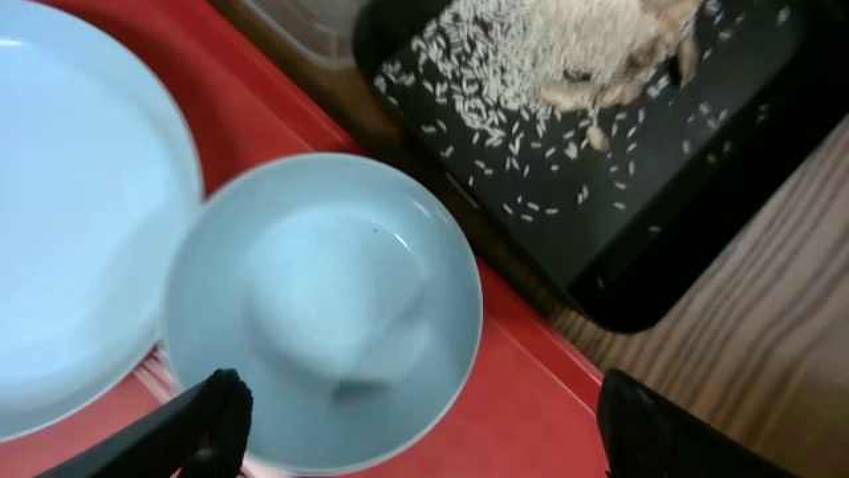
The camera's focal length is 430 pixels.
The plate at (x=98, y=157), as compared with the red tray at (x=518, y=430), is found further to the left in the image.
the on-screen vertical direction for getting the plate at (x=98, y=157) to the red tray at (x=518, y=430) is down
